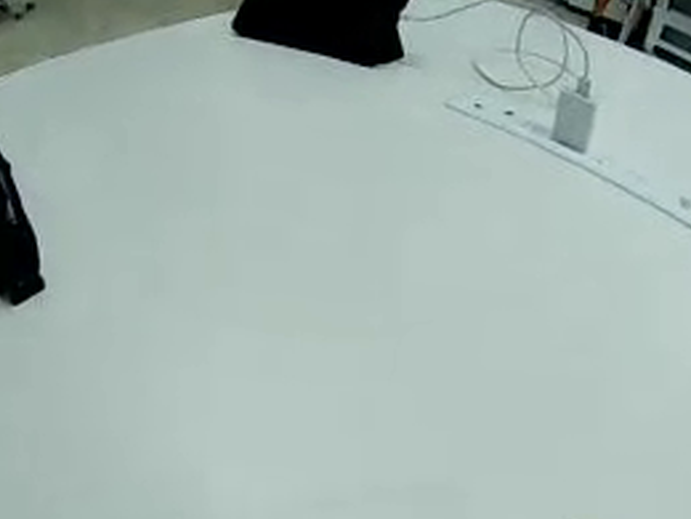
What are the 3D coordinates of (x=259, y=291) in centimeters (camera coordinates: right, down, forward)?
(-4.9, 1.8, 31.8)

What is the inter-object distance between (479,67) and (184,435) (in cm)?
58.8

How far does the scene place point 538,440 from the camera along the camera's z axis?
254 millimetres

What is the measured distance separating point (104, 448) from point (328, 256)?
0.178 m

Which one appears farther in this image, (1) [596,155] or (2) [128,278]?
(1) [596,155]

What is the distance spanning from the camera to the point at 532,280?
349 mm

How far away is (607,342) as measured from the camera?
0.312 m

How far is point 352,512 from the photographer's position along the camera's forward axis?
21.8 centimetres

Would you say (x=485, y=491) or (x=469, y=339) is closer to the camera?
(x=485, y=491)

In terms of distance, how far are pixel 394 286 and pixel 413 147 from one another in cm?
18.2

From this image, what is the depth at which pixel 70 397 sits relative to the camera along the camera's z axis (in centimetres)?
24.6

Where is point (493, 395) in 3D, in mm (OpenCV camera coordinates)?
(77, 67, 275)

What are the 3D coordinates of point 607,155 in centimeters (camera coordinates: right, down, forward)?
(26.0, -10.0, 50.5)

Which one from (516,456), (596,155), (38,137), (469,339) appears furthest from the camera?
(596,155)

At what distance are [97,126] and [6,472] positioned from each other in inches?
14.19

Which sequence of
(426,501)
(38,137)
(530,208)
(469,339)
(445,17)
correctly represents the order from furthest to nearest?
(445,17) → (38,137) → (530,208) → (469,339) → (426,501)

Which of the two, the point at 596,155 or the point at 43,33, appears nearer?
the point at 596,155

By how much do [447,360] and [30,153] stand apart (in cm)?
38.8

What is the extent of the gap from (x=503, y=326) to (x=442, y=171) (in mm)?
170

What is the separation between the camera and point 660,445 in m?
0.254

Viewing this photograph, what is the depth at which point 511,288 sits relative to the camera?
34.1 cm

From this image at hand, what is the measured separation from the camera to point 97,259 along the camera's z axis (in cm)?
32.9

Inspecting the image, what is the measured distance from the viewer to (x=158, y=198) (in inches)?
15.19
